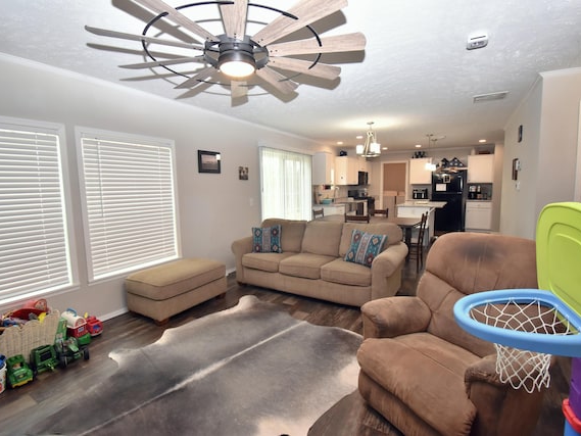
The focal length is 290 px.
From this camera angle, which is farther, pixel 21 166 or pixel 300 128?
pixel 300 128

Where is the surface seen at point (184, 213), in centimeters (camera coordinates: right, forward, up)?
(-148, 406, 6)

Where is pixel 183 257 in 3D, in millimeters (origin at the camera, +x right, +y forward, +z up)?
(-1496, 4065, -557)

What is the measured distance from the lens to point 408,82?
3094 millimetres

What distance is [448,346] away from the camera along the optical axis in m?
1.76

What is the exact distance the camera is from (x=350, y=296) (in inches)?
131

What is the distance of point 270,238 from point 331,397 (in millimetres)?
2544

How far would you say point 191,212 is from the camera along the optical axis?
13.7 feet

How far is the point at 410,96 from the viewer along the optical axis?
3606 mm

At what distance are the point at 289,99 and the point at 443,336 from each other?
3.07 m

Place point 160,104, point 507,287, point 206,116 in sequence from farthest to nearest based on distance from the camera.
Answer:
point 206,116
point 160,104
point 507,287

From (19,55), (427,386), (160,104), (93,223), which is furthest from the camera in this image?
(160,104)

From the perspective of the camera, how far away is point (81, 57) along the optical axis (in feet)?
8.21

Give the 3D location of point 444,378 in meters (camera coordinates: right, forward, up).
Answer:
(0.75, 1.42, -0.78)

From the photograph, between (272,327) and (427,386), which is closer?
(427,386)

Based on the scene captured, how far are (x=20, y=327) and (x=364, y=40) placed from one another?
3165 mm

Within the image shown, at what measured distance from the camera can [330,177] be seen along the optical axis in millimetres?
7436

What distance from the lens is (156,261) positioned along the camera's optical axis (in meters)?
3.74

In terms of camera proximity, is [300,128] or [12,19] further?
[300,128]

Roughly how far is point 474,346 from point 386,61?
2.33 meters

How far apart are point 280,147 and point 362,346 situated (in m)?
4.76

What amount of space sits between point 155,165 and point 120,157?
1.39 feet

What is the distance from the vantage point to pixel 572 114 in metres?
2.81
